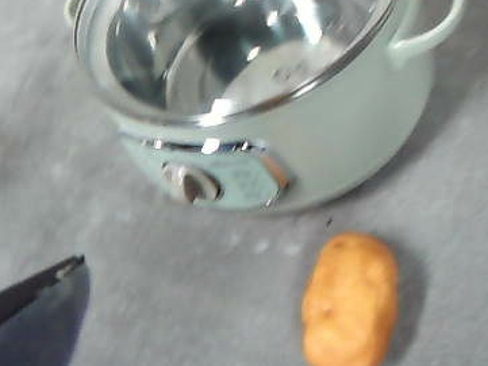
**Scanning the image like a line of Arabic text, which would you come to first, the orange-brown potato or the lid?**
the orange-brown potato

**From the camera's viewpoint, on which side of the orange-brown potato is the lid located: right or left?**
left

